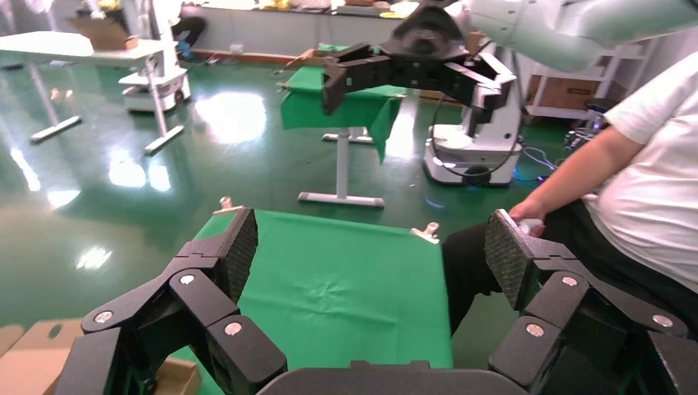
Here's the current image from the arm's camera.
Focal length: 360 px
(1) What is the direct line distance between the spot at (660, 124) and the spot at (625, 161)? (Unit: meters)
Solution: 0.08 m
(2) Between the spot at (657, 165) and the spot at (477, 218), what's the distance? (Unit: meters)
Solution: 1.47 m
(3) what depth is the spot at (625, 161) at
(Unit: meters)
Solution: 0.69 m
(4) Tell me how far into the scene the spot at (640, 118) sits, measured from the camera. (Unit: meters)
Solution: 0.65 m
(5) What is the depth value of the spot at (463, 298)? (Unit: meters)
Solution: 0.84 m
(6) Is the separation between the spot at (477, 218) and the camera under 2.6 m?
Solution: Yep
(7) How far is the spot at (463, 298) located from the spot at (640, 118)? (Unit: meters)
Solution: 0.50 m
